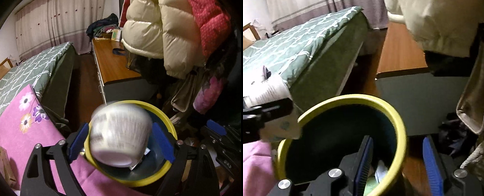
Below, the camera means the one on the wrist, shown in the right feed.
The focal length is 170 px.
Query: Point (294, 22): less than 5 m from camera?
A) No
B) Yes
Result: B
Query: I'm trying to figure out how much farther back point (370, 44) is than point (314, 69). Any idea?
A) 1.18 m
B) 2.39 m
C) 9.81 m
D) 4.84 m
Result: A
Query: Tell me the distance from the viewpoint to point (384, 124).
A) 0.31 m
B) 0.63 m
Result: A
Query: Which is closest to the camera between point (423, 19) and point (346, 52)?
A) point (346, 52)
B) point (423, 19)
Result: B
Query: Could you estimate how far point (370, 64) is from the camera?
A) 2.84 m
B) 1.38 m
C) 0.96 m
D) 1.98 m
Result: D
